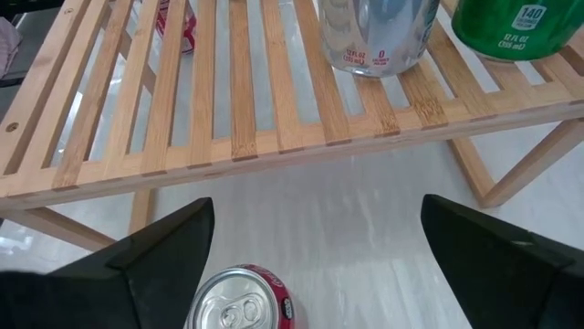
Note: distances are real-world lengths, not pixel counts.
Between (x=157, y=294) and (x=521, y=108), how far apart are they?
7.67 inches

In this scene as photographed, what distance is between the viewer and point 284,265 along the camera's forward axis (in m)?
0.296

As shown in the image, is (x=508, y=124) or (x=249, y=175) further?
(x=249, y=175)

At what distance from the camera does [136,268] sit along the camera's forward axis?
6.0cm

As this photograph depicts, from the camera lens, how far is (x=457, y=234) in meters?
0.088

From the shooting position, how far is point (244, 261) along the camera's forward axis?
0.303 meters

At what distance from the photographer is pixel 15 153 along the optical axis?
0.190 metres

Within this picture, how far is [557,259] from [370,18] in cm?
12.6

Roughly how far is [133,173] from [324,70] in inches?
5.25

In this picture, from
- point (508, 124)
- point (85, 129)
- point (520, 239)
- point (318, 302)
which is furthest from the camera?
point (318, 302)

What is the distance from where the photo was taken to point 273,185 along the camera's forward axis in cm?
34.7

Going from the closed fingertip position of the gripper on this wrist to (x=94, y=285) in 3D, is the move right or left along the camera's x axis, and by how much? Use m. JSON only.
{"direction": "left", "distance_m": 0.044}

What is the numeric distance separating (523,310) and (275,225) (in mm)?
265

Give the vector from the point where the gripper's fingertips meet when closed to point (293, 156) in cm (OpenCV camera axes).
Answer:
(-0.9, -2.2, 6.1)

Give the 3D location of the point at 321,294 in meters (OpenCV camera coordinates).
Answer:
(0.029, 0.123, 0.277)

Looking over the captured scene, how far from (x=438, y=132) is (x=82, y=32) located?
0.287 metres

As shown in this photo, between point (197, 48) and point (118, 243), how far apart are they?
18.9cm

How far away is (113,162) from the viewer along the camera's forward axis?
0.177 m

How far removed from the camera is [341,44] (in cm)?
16.9

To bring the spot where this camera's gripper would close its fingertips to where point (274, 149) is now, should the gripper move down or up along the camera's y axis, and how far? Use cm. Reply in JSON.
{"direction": "up", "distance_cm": 2.6}

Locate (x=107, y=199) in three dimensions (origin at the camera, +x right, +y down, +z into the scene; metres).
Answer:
(-0.229, 0.045, 0.366)

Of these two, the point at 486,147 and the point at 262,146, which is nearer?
the point at 262,146

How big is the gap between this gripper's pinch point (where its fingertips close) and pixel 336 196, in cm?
22.4

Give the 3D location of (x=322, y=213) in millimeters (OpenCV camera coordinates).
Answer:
(34, 54, 320)

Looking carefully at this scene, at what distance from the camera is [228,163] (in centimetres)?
17.0

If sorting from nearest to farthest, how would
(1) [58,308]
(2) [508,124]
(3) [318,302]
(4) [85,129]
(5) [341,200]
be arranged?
(1) [58,308] < (2) [508,124] < (4) [85,129] < (3) [318,302] < (5) [341,200]

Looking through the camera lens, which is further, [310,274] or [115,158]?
[310,274]
